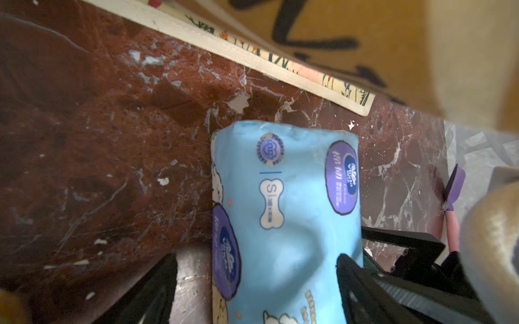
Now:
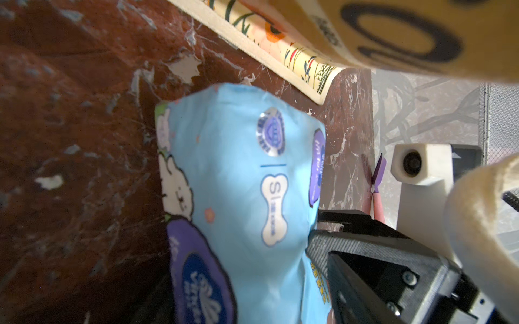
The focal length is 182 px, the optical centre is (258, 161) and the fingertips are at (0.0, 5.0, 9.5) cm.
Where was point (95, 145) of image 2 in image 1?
[184, 160]
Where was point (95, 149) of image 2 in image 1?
[184, 162]
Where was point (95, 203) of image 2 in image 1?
[184, 195]
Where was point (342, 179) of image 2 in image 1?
[395, 192]
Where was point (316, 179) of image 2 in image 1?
[340, 187]
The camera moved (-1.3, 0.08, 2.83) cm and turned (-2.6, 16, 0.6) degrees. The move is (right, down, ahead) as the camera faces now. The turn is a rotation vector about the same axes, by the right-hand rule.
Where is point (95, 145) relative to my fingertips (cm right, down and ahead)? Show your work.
Same point in image 1: (184, 160)
Lens distortion: small, but non-square pixels can throw off triangulation
Depth ≈ 7.6 cm
Right of the camera = (x − centre x) × depth / focal length = (95 − 258) × 7.6 / 182 = -6.8 cm
Down from the camera = (y − centre y) × depth / focal length = (145 − 161) × 7.6 / 182 = -0.7 cm
From the fingertips = (right, down, depth) − fingertips = (-6.8, -0.7, 7.6) − (0.0, 5.0, 9.5) = (-6.8, -5.7, -1.9) cm
Between the fingers? no
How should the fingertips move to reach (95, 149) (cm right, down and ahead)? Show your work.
Same point in image 1: (184, 162)
Lens distortion: small, but non-square pixels can throw off triangulation
Depth ≈ 7.6 cm
Right of the camera = (x − centre x) × depth / focal length = (95 − 258) × 7.6 / 182 = -6.8 cm
Down from the camera = (y − centre y) × depth / focal length = (149 − 161) × 7.6 / 182 = -0.5 cm
From the fingertips = (right, down, depth) − fingertips = (-6.8, -0.5, 7.6) − (0.0, 5.0, 9.5) = (-6.8, -5.5, -1.9) cm
Between the fingers? no
